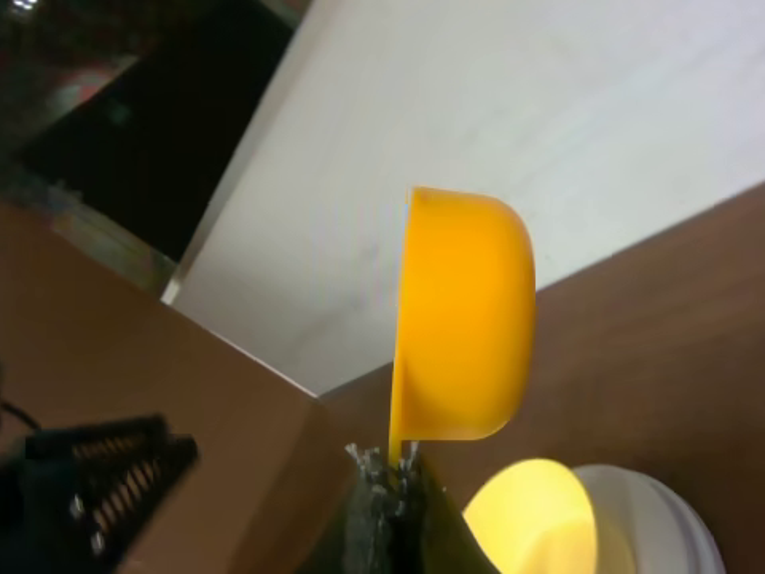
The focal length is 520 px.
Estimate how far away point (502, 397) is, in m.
0.110
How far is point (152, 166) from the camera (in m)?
0.968
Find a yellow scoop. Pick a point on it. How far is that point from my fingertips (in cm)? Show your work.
Where the fingertips would meet: at (402, 476), depth ~ 9.5 cm
Yellow scoop: at (466, 310), depth ~ 10.4 cm
Forward = object depth - fingertip depth = 10.4 - 9.5 = 0.9 cm
Right of the fingertips ~ 1.3 cm
Down from the fingertips ~ -3.0 cm
Total distance = sqrt(forward**2 + right**2 + down**2) = sqrt(0.9**2 + 1.3**2 + (-3.0)**2) = 3.4 cm
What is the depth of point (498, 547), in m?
0.332
